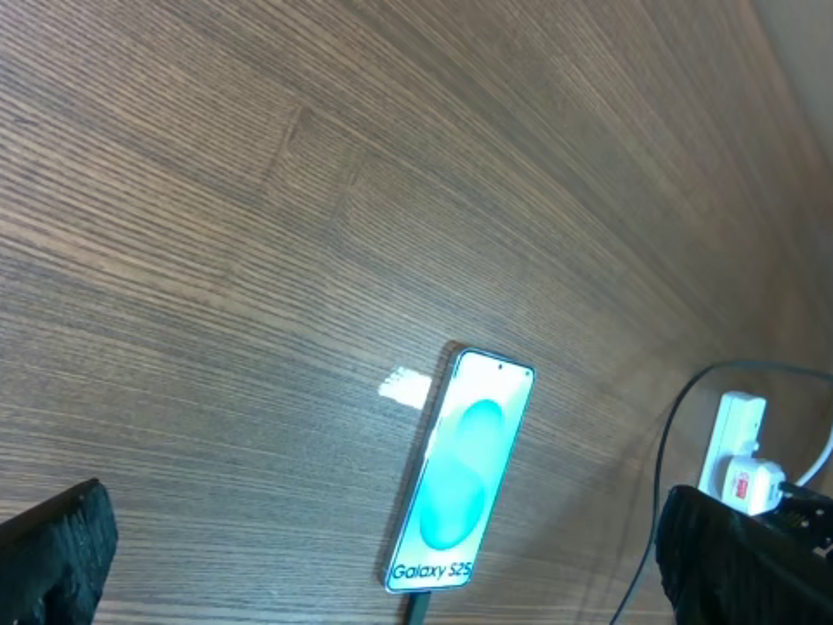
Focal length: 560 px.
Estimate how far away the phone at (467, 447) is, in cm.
33.0
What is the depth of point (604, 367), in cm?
41.5
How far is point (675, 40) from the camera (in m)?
0.395
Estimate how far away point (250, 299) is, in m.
0.243
